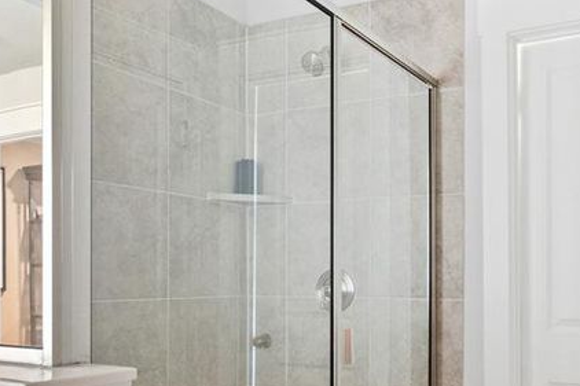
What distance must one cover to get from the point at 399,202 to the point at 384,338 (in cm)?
44

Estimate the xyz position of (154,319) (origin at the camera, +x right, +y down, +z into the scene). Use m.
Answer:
(-0.24, 0.24, 1.23)

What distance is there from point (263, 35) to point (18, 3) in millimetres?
547

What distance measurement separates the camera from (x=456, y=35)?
2320 millimetres

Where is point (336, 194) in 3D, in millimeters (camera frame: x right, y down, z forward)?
(129, 6, 1779)

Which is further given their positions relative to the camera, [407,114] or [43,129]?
[407,114]

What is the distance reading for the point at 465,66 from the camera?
2289 mm

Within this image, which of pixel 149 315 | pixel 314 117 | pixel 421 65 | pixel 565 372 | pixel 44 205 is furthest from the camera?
pixel 421 65

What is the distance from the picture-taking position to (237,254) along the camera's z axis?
1420 mm

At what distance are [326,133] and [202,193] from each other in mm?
502

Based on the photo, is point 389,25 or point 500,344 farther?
point 389,25

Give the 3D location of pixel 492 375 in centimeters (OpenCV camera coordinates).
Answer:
(68, 61, 207)

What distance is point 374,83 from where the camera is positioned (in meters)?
2.00

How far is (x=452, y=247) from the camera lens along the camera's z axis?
2236mm

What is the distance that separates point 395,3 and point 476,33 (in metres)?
0.34

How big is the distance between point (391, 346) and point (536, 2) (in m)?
1.24

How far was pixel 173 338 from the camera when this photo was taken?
1.28 meters

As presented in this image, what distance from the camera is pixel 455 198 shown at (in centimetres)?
225

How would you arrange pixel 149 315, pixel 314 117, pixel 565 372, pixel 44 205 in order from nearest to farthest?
pixel 44 205
pixel 149 315
pixel 314 117
pixel 565 372

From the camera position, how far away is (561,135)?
2.11 meters

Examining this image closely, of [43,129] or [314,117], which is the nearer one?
[43,129]

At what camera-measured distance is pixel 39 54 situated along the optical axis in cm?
108

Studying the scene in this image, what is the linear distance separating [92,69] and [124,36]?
11 cm
